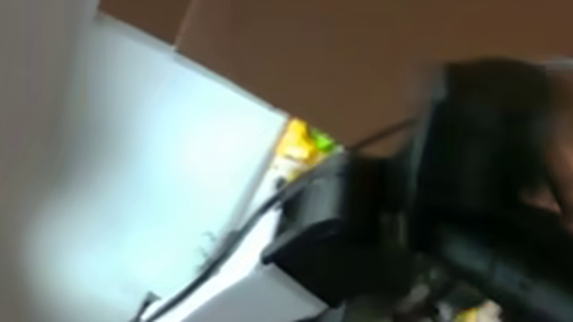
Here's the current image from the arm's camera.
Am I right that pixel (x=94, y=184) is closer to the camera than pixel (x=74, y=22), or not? Nope.
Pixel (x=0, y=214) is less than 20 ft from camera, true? Yep.
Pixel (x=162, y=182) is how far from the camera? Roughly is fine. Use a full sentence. The range from the camera to pixel (x=162, y=182) is 9 ft.
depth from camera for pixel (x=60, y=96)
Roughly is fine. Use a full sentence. Pixel (x=60, y=96) appears at a camera distance of 9 ft.
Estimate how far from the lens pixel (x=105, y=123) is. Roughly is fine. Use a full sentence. Seen from the camera, pixel (x=105, y=123) lies at a depth of 9 ft.
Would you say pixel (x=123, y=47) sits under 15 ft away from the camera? Yep.
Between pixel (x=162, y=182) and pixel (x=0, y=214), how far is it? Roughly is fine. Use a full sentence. The estimated distance from pixel (x=162, y=182) to pixel (x=0, y=214) is 3 ft.
